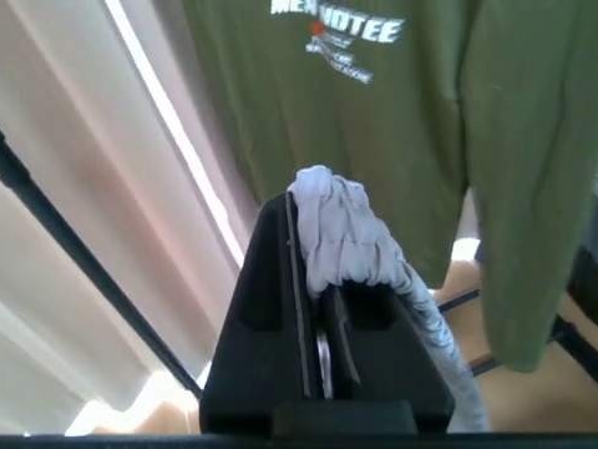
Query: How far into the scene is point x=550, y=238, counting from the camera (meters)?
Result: About 0.408 m.
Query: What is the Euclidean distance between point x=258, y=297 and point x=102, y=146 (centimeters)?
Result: About 60.8 cm.
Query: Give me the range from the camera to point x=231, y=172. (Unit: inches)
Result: About 24.9 in.
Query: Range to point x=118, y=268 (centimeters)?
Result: About 70.3 cm.
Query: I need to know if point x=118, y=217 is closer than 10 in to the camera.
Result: No.
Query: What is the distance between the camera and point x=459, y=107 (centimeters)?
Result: About 36.2 cm.
